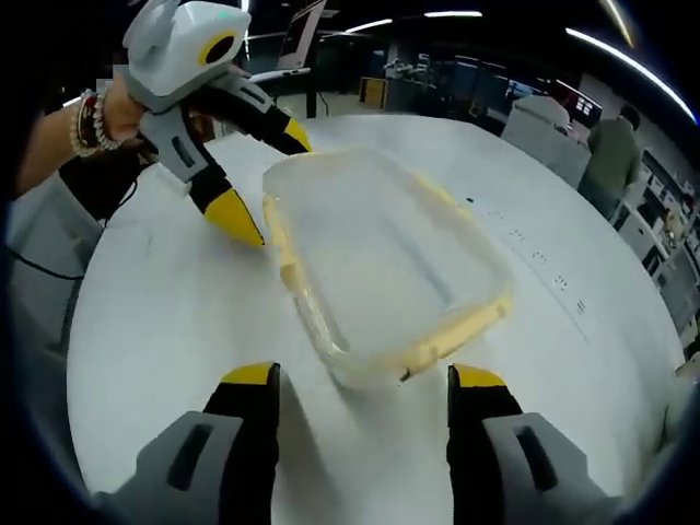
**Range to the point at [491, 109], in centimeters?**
324.2 cm

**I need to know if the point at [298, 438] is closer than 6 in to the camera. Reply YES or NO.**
YES

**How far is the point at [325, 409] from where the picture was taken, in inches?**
4.7 in

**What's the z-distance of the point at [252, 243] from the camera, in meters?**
0.152 m

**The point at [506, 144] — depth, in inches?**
25.1 in

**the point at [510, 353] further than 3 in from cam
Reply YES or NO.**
YES

